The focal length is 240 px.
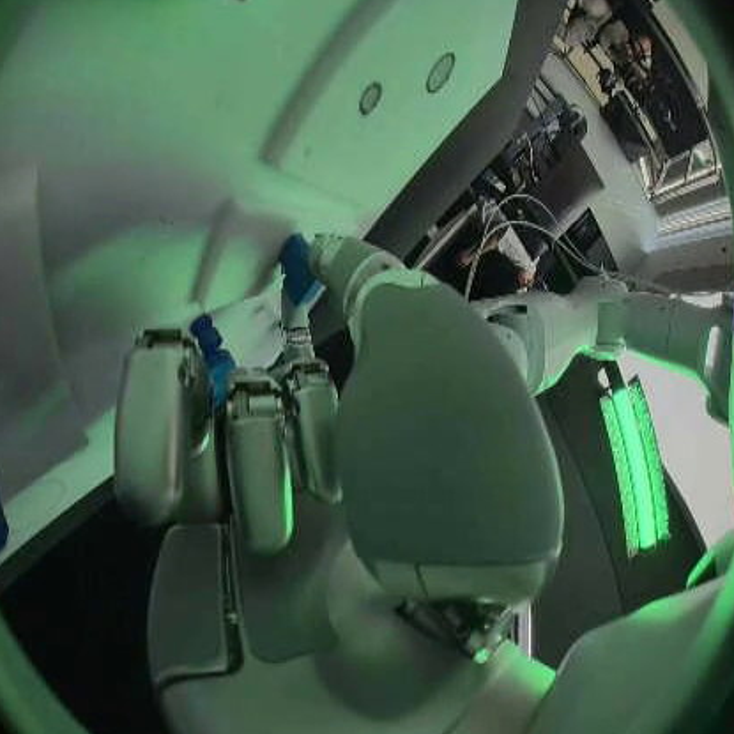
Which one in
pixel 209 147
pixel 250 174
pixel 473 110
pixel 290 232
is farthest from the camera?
pixel 473 110

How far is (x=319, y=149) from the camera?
7.9 cm

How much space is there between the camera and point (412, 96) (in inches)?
3.44

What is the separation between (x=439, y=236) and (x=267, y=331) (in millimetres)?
1417

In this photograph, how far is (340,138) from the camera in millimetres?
82

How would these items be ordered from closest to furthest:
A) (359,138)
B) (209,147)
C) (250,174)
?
1. (209,147)
2. (250,174)
3. (359,138)

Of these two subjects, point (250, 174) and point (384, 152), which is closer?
point (250, 174)

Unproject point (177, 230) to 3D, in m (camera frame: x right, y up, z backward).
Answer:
(-0.066, 0.037, -0.062)

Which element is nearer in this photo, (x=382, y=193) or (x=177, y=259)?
(x=177, y=259)

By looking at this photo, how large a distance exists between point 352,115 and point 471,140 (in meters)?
0.240

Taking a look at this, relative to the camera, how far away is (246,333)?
0.179 meters

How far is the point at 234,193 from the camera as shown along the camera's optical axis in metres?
0.071

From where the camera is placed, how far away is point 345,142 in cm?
8.7

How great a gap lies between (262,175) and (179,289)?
5.4 cm

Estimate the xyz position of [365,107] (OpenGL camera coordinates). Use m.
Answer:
(0.001, 0.086, -0.075)

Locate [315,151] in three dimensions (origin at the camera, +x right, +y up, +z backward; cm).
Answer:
(-2.0, 6.9, -7.8)

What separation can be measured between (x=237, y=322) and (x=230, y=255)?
7.4 centimetres

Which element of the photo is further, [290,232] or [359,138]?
[290,232]

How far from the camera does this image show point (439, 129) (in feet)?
0.459

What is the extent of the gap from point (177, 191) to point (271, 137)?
0.118 ft

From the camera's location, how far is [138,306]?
0.217 feet

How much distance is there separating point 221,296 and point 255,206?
43 millimetres

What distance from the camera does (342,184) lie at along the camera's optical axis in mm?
113
